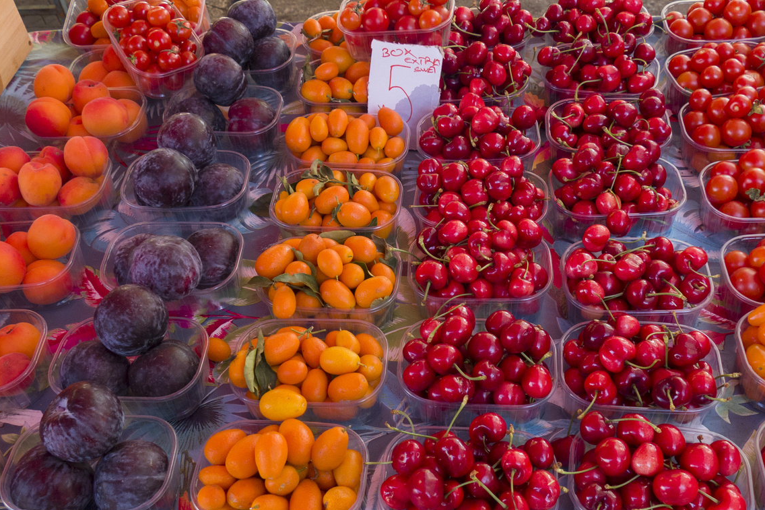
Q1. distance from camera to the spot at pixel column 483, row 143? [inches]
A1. 28.8 inches

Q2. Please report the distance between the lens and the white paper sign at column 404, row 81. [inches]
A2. 31.6 inches

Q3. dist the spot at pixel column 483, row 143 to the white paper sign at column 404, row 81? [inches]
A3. 5.0 inches

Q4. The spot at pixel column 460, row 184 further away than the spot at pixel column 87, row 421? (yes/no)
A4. yes

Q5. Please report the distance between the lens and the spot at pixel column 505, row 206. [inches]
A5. 26.4 inches

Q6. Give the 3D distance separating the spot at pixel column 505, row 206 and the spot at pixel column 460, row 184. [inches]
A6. 2.1 inches

